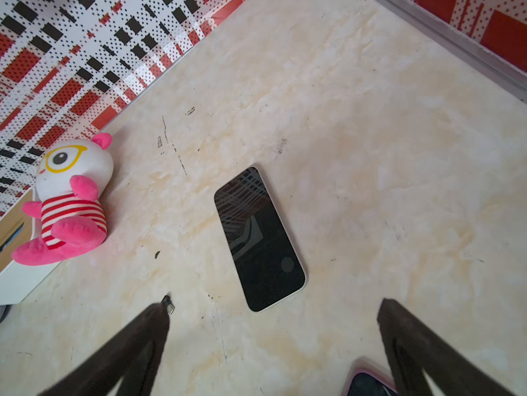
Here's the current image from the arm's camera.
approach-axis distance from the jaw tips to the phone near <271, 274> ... 4.5 inches
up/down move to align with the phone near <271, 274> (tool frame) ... down 3.5 inches
